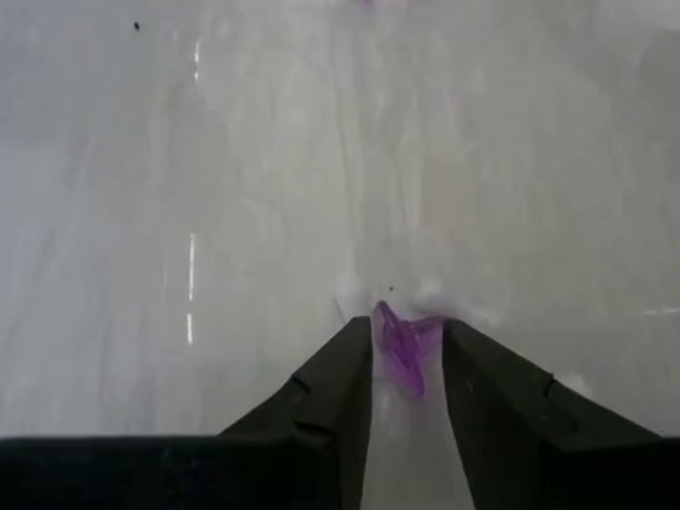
Input: What distance separates pixel (x=511, y=285) from the camera?
Output: The camera's distance to pixel (x=511, y=285) comes out to 0.127 m.
Input: Where along the depth axis is pixel (x=45, y=257), counting from the camera?
Output: From the viewpoint of this photo, pixel (x=45, y=257) is 0.122 m away.
Input: Check whether pixel (x=397, y=165) lies at a greater depth than pixel (x=15, y=420).
Output: yes
